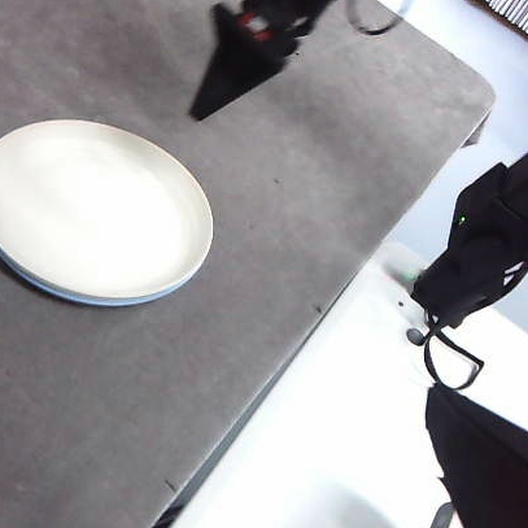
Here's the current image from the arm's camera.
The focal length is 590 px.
Approach-axis distance from fingertips to the white plate at (92, 208), please. In mm, please. Just the number. -> 412
how far left or right do the fingers have to go to be in line with the white plate at (92, 208)
In mm, please. Just the number. Use signs: + is left. -> +108
